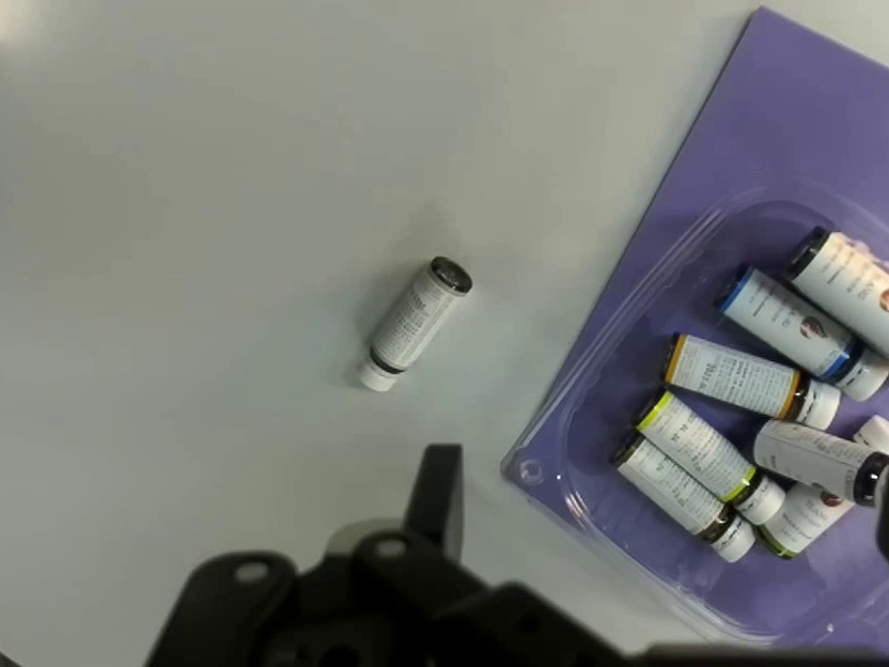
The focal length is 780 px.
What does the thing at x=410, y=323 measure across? approx. 2.8 cm
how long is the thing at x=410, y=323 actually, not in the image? approx. 8.2 cm
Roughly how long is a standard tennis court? A standard tennis court is about 23.77 metres (78 feet) long.
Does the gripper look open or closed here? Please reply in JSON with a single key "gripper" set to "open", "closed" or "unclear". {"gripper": "open"}
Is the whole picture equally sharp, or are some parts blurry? The dark gripper parts close to the camera are blurry, while the bottles are clearer.
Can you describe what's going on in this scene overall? A pale, plain surface is seen from above, with one small white-capped bottle lying by itself near the middle. On the right, several similar labelled bottles lie in a clear plastic container over something purple. Dark gripper parts show along the bottom edge and at the right edge.
